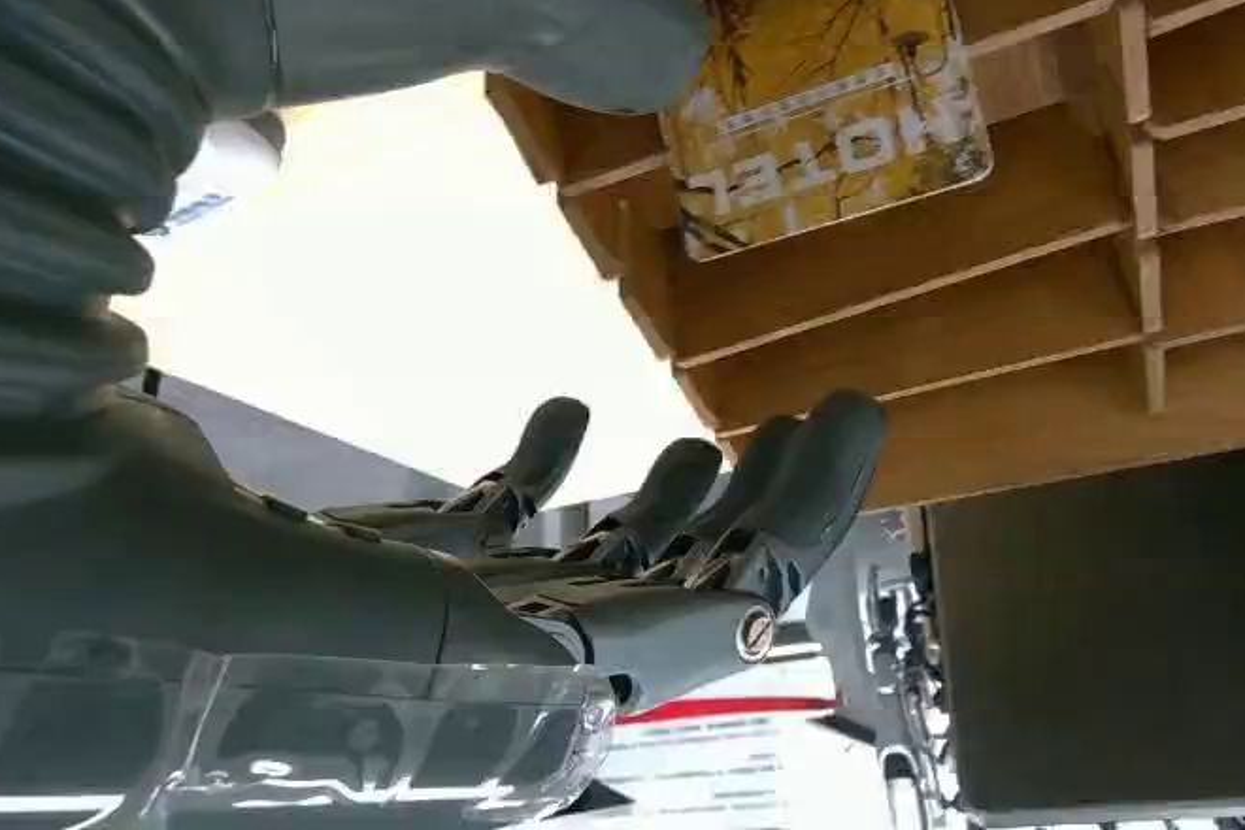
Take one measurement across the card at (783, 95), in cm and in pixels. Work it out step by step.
Actual size ≈ 5.4 cm
Edges: (663, 131), (956, 45)
Size in pixels = √((956 - 663)² + (131 - 45)²) = 305 px
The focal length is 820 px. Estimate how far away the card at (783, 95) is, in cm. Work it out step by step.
Distance from the camera = focal length × actual size / size in pixels = 820 × 5.4 / 305 = 14.5 cm
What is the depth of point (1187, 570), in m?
0.18
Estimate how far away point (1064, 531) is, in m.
0.20
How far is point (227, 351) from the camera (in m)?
0.39
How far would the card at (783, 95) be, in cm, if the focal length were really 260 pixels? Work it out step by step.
Distance from the camera = focal length × actual size / size in pixels = 260 × 5.4 / 305 = 4.6 cm
